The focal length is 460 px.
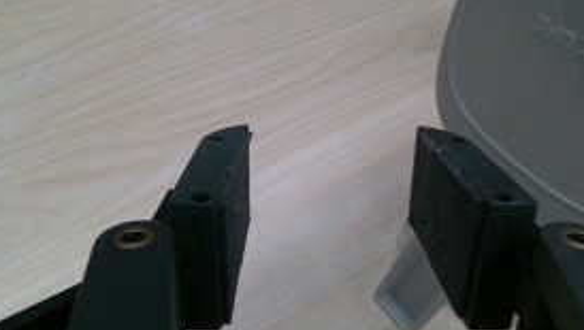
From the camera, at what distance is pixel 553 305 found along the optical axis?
66mm

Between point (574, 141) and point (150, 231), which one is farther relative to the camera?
point (574, 141)

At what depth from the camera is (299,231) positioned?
22.8 centimetres

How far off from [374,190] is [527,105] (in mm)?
139

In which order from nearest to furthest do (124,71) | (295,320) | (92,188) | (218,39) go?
(295,320), (92,188), (124,71), (218,39)

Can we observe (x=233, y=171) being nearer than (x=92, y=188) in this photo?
Yes

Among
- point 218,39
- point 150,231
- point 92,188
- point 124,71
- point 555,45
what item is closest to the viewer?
point 150,231

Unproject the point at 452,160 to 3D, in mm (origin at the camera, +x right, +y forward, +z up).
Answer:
(33, 95, 1)

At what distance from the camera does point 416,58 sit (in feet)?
1.079

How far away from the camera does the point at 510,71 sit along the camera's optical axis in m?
0.114

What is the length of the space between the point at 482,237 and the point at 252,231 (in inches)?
6.17

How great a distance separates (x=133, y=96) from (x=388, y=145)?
0.153m

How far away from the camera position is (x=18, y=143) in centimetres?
24.4

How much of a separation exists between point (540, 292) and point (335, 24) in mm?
300

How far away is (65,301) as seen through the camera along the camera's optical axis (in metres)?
0.072

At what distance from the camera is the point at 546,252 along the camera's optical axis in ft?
0.232

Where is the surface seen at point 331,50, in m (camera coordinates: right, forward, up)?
(0.028, 0.324, 0.081)

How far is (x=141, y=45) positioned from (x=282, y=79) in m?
0.095

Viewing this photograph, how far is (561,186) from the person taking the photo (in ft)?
0.383

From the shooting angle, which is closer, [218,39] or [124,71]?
[124,71]

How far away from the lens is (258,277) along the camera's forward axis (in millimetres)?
210

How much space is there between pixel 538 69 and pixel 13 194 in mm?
227

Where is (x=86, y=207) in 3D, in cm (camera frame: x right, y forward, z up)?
(-9.9, 22.4, -2.0)
